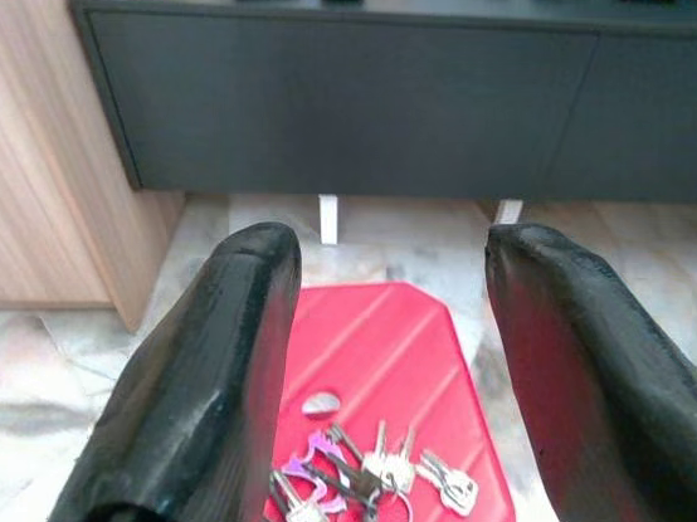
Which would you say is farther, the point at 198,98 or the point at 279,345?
the point at 198,98

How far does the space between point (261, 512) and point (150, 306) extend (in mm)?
1051

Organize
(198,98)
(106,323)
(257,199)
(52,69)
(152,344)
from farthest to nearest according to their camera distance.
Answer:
(257,199) → (106,323) → (198,98) → (52,69) → (152,344)

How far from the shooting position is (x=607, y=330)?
61 millimetres

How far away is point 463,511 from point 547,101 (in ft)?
2.302

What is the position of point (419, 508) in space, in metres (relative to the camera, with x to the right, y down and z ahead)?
(0.050, 0.173, 0.355)

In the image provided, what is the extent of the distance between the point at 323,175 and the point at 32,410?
645 millimetres

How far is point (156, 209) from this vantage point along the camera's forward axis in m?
1.073

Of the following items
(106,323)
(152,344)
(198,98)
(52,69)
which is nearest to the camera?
(152,344)

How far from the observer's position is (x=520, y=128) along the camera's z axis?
865mm

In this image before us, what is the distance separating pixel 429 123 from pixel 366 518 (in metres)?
0.668

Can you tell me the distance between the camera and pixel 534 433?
79 mm

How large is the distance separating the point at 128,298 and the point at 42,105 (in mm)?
391

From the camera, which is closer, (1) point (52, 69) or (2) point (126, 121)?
(1) point (52, 69)

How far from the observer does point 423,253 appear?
117.6 centimetres

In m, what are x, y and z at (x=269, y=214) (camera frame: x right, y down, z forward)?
(-0.193, -0.115, 1.260)

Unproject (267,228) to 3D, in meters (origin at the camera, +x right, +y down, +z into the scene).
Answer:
(-0.014, -0.006, 0.087)

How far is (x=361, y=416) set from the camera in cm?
40.6

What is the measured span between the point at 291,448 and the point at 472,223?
37.87 inches

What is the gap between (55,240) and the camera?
0.830 m

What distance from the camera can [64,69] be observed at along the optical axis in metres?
0.739

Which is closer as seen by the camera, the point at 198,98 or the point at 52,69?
the point at 52,69

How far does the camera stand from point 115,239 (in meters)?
0.901
